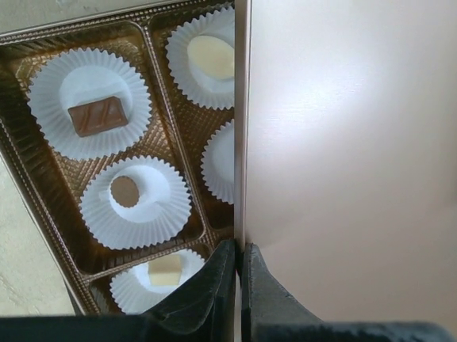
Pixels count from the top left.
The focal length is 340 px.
Measuring sideways from the lid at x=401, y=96, which edge of the frame, right or left, could a ruler reach in the shortest distance? -> right
Would tapping the lid from the left move it closer to the middle of the image? -> no
